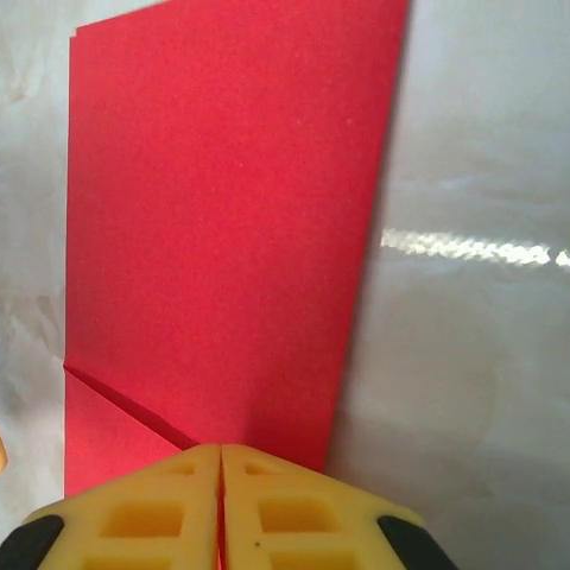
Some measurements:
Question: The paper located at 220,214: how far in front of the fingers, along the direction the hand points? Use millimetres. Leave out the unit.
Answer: 28

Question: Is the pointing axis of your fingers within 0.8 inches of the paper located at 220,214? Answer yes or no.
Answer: no

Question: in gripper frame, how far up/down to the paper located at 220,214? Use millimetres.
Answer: up: 43

